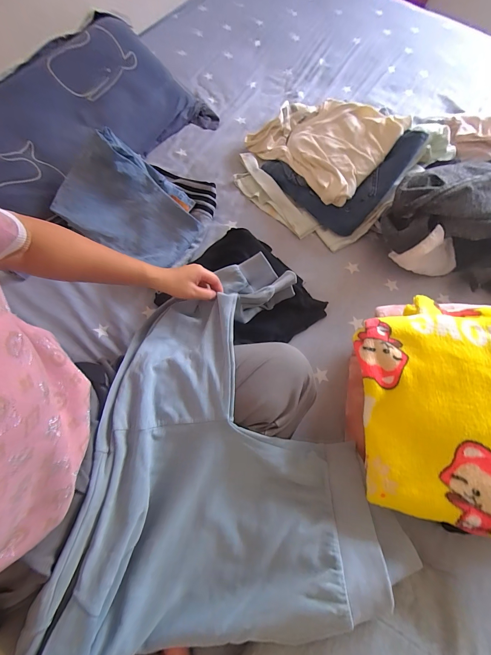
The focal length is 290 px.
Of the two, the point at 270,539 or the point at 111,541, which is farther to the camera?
the point at 270,539

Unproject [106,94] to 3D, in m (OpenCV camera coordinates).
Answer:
(-0.354, -0.595, 0.745)

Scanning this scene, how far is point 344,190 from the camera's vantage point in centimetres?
61.5

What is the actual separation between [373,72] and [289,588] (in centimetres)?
128.2

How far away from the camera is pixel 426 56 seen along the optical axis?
35.82 inches

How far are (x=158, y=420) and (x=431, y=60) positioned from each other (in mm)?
1284

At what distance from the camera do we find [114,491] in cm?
37.7

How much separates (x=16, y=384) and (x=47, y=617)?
0.335m

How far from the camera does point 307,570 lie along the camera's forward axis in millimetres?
374

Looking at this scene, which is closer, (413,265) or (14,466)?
(14,466)

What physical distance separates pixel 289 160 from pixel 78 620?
2.917 feet

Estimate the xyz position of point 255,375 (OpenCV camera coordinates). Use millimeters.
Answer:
(15, 71, 430)

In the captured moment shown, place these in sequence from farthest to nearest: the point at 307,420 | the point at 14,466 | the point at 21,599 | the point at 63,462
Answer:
the point at 307,420 > the point at 21,599 > the point at 63,462 > the point at 14,466

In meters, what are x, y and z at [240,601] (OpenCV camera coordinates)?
(-0.007, 0.362, 0.386)

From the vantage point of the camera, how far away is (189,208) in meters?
0.662

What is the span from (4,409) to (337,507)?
416 millimetres

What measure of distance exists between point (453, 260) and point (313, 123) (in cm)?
47.5

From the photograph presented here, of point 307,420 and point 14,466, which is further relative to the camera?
point 307,420

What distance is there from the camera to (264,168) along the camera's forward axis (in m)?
0.734

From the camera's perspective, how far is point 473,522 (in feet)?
1.139

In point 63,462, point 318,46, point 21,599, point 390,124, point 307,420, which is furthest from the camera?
point 318,46

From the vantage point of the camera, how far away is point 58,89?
721 mm

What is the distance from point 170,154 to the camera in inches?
30.76
